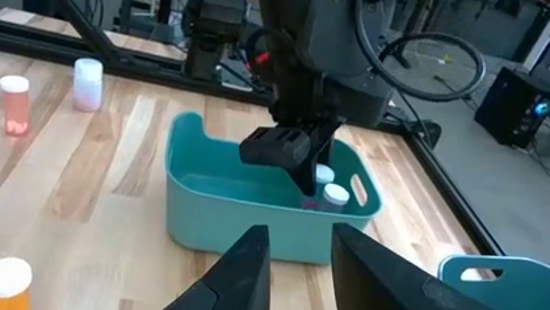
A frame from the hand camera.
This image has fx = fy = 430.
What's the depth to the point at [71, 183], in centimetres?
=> 42.1 cm
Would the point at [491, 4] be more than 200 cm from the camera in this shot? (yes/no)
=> Yes
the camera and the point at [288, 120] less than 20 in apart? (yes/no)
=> Yes
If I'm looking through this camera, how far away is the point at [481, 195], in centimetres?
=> 237.1 cm
